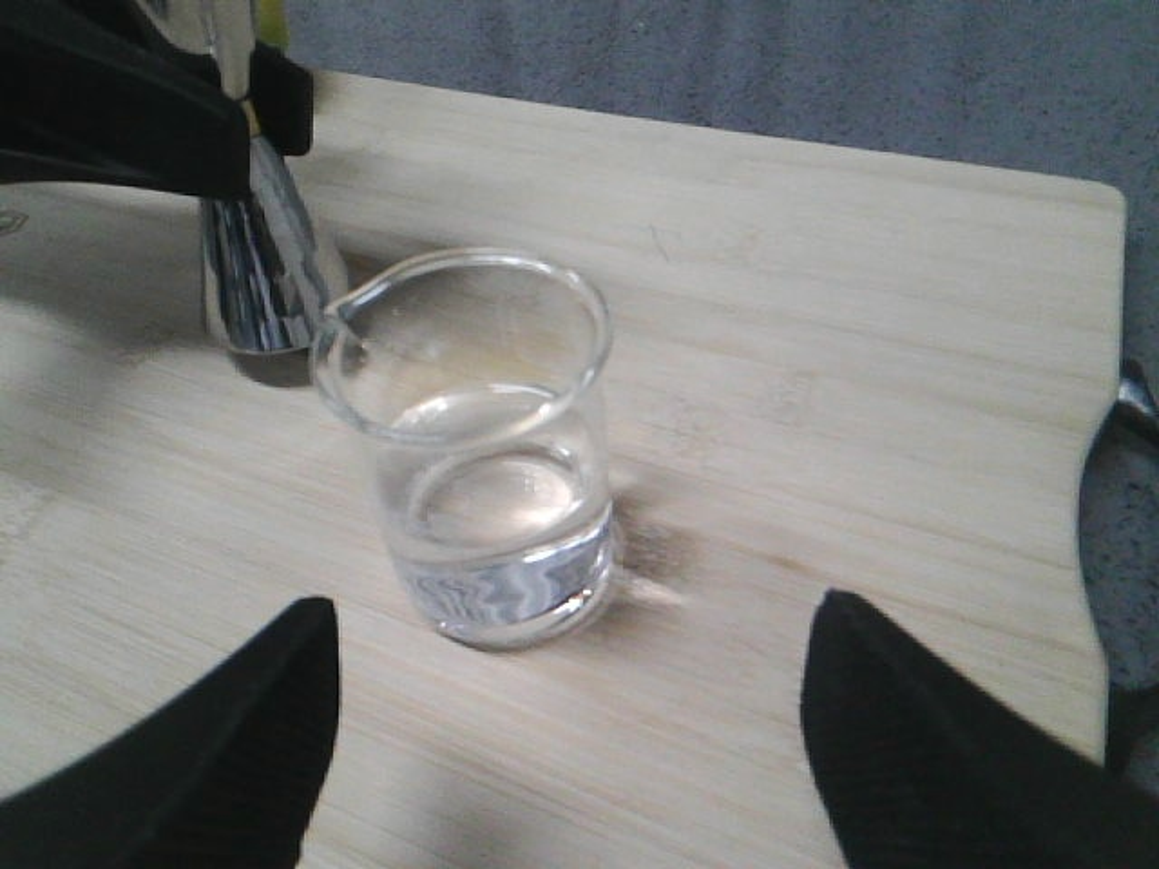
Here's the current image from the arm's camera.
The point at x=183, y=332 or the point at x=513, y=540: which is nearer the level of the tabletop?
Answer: point at x=183, y=332
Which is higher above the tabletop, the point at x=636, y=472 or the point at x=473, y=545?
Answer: point at x=473, y=545
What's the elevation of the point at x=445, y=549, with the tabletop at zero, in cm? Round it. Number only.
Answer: 2
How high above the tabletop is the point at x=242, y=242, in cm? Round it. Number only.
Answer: 4
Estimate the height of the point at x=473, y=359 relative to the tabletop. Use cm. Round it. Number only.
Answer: 4
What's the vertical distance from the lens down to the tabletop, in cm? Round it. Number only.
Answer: 15
